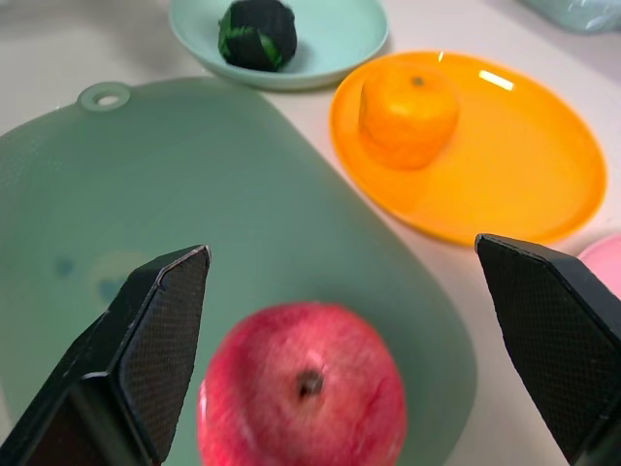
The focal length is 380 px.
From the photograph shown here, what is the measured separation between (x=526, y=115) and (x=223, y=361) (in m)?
0.31

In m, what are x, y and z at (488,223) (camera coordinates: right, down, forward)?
(0.122, -0.006, 0.255)

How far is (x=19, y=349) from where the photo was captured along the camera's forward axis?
7.54 inches

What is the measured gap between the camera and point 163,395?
0.07 meters

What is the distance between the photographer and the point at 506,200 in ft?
0.88

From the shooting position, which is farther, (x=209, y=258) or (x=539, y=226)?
(x=539, y=226)

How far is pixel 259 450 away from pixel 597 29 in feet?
1.83

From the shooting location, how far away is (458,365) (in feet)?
0.66

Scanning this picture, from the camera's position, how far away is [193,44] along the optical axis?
12.76 inches

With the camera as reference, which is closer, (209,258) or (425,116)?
(209,258)

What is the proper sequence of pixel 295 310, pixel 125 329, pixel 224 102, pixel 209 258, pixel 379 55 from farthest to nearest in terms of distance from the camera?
1. pixel 379 55
2. pixel 224 102
3. pixel 295 310
4. pixel 209 258
5. pixel 125 329

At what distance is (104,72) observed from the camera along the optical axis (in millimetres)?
321

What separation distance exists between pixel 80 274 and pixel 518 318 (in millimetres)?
220

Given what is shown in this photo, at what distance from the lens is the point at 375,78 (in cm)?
25.1

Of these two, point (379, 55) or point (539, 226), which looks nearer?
point (539, 226)

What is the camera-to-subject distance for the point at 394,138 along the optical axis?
0.24 metres

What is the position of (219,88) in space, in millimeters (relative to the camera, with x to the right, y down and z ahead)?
(-70, -118, 315)

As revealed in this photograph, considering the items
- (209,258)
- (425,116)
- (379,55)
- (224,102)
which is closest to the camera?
(209,258)

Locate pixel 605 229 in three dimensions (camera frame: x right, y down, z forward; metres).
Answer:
(0.210, -0.002, 0.265)

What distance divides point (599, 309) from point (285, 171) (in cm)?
22.5

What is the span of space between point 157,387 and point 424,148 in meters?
0.22

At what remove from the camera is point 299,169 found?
0.898ft

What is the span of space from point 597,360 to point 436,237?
0.19 m
